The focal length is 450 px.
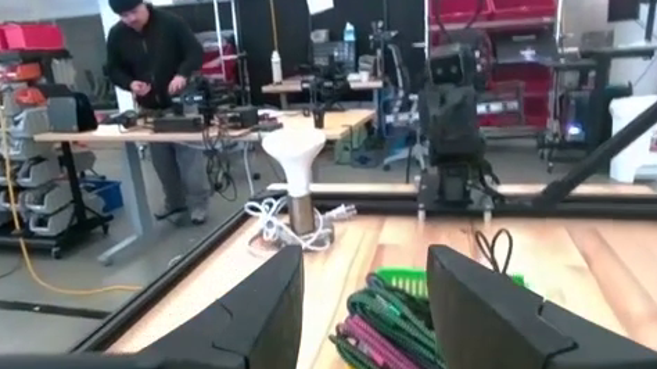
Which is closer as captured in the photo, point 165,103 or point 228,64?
point 165,103

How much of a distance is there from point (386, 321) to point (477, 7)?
388.5 cm

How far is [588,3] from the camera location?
3.834 m

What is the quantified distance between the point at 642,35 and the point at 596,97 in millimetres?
621

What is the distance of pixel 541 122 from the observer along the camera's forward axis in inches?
153.27

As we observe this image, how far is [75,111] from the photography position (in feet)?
8.095

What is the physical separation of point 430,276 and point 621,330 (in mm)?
448

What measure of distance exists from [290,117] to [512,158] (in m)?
2.198

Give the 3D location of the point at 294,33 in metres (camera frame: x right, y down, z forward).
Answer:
(-0.358, -1.579, 4.733)

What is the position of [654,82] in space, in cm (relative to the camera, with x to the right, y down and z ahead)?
(266.8, -83.2, 364.4)

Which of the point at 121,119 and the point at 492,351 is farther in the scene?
the point at 121,119

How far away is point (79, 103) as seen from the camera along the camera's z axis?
2480 mm

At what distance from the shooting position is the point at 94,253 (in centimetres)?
282.5

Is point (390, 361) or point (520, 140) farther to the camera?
point (520, 140)

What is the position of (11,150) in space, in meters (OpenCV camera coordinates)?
(-1.854, -0.198, 2.603)

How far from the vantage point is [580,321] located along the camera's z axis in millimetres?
68

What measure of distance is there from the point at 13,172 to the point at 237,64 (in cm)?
257.1

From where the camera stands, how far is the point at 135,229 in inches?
122.97

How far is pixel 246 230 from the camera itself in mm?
761

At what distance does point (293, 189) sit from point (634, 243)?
0.489 metres

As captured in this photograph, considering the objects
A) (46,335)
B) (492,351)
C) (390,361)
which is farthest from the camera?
(46,335)

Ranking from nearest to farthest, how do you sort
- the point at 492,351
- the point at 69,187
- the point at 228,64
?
the point at 492,351 < the point at 69,187 < the point at 228,64

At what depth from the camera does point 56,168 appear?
2.814 metres
